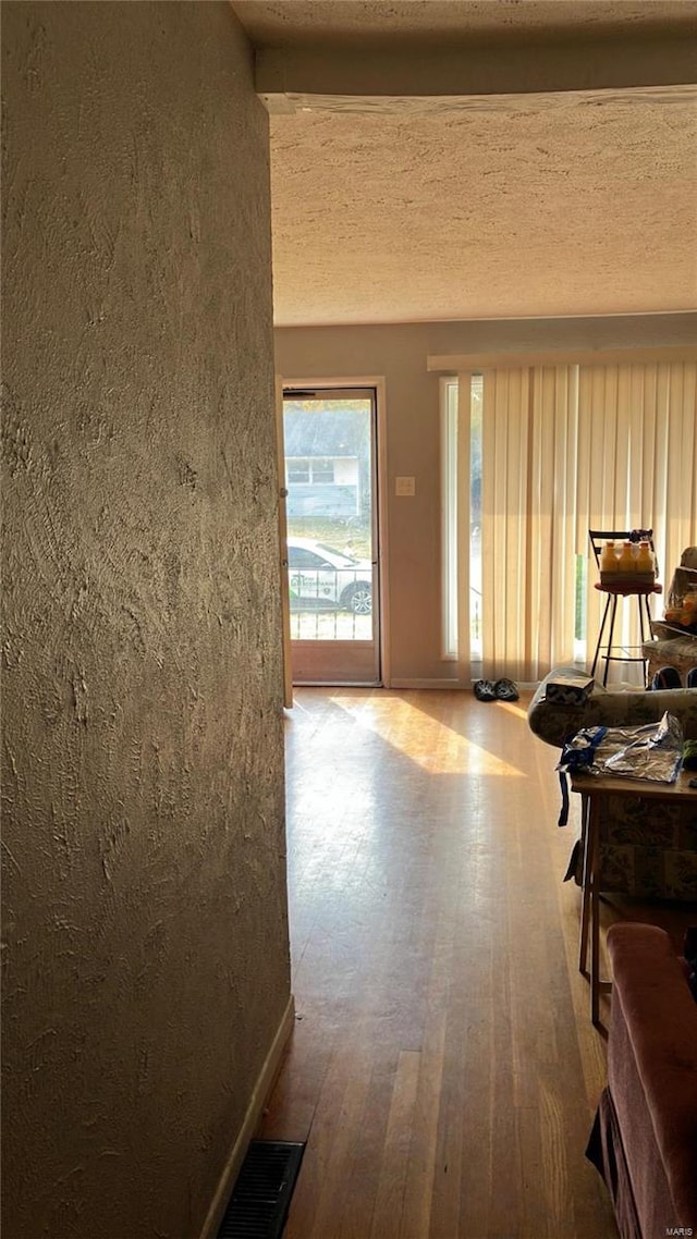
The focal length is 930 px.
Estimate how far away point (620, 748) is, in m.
2.70
